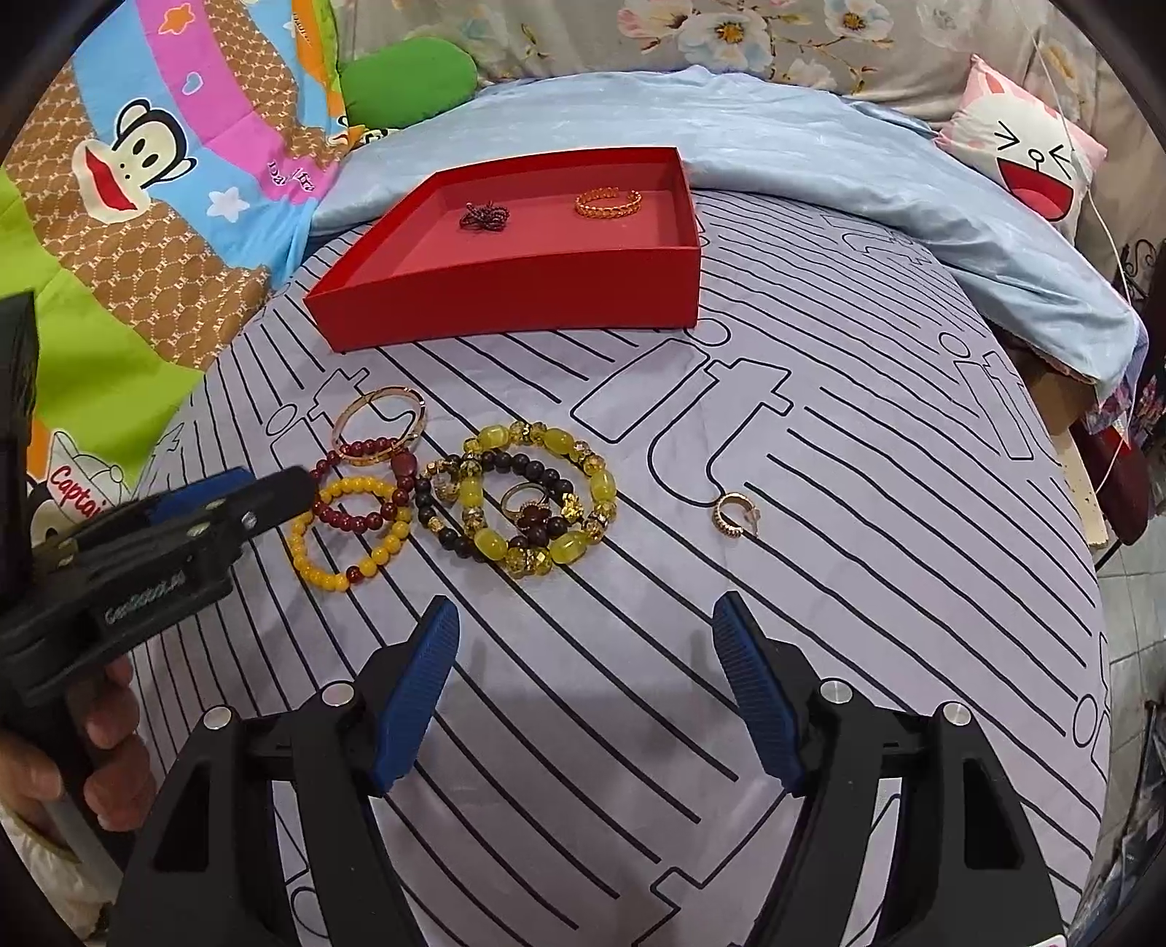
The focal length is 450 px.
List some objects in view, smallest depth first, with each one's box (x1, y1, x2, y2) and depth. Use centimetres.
gold ring: [711, 492, 761, 538], 16.8 cm
red box: [305, 147, 700, 352], 21.4 cm
gold ring: [575, 187, 642, 219], 33.2 cm

